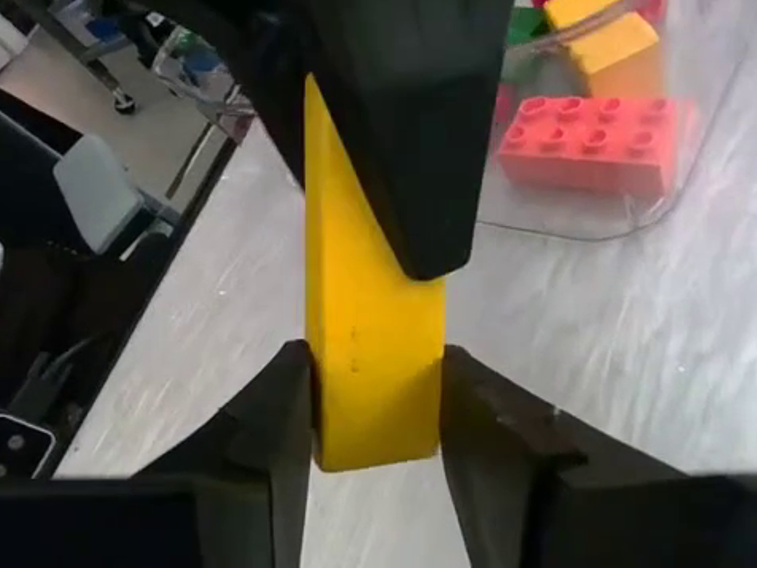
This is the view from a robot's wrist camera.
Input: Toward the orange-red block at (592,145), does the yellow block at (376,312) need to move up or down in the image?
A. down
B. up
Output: B.
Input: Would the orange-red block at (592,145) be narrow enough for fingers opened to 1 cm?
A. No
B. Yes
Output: A.
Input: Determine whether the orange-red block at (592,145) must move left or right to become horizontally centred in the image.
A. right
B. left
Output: B.
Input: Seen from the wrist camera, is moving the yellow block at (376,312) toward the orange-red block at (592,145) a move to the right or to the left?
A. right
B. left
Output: A.
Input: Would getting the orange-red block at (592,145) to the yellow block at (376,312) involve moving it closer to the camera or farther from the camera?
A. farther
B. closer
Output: B.
